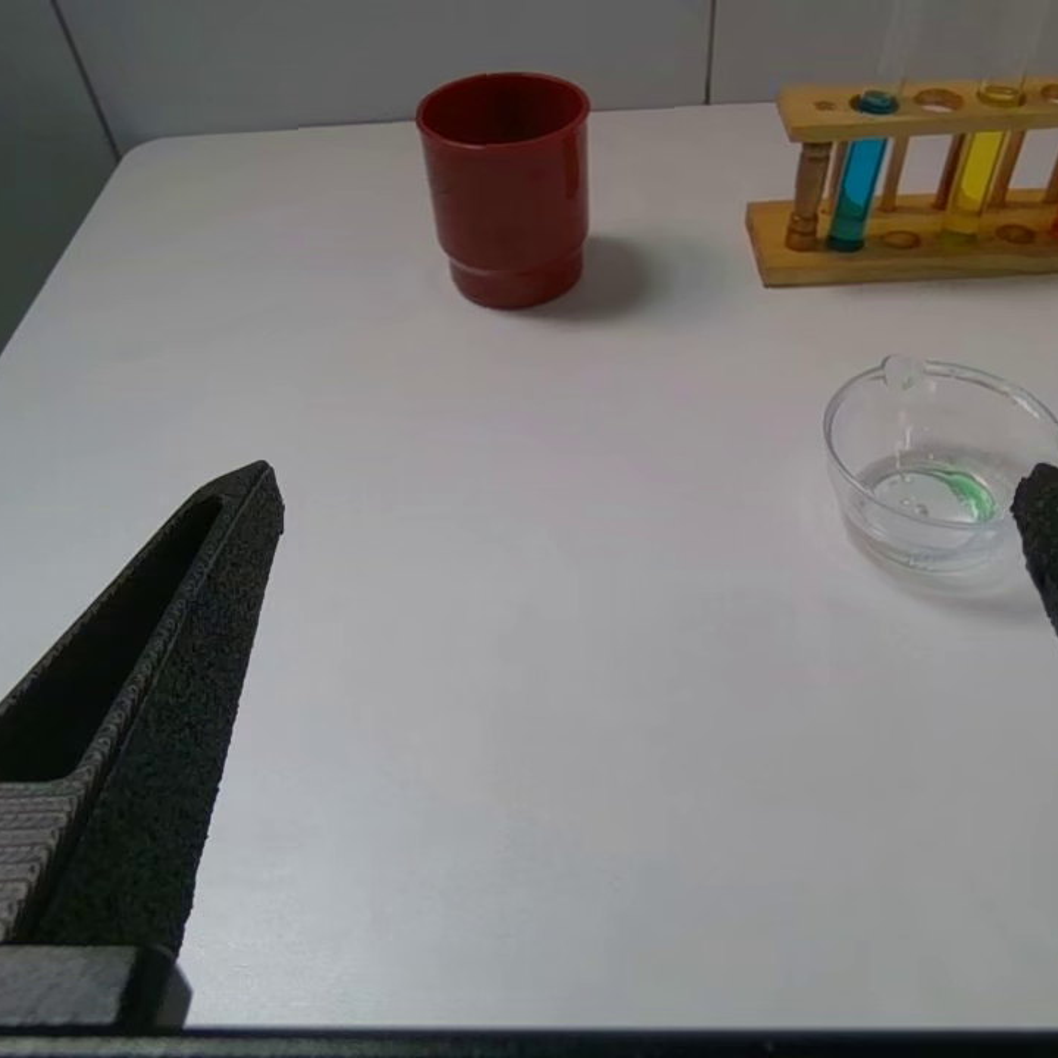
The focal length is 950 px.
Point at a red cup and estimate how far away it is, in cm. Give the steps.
Location: (504, 119)
Edge pixels: (503, 74), (503, 307)
Span in the image = 307 - 74 = 233 px
Physical span ≈ 11.5 cm
Distance = focal length · physical span / span in the image = 950 · 11.5 / 233 = 46.9 cm
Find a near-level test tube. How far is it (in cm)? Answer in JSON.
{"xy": [1001, 90], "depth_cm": 43.9}
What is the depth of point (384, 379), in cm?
44.8
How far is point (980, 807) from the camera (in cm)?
29.5
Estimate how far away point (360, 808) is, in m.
0.304
